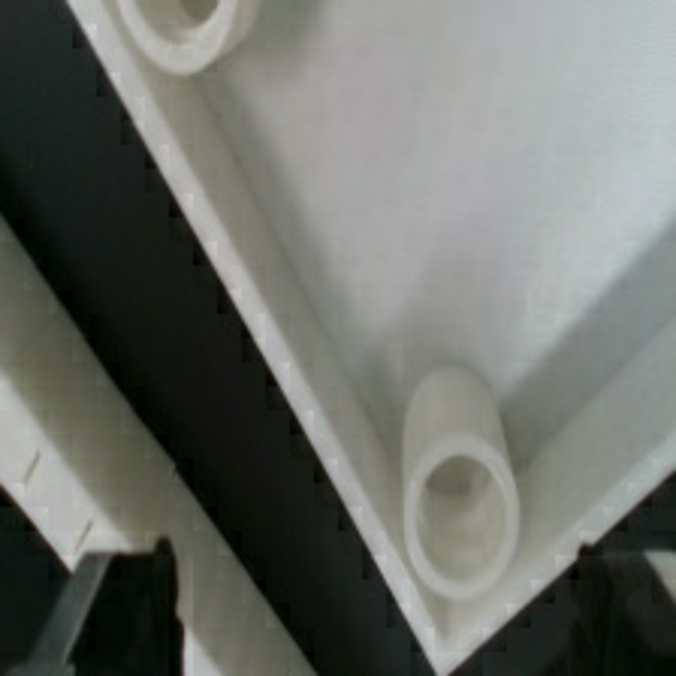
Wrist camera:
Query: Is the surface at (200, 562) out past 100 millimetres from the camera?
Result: yes
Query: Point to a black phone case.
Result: not in this picture
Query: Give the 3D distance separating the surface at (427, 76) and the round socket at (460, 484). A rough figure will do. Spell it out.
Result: seventy-eight millimetres
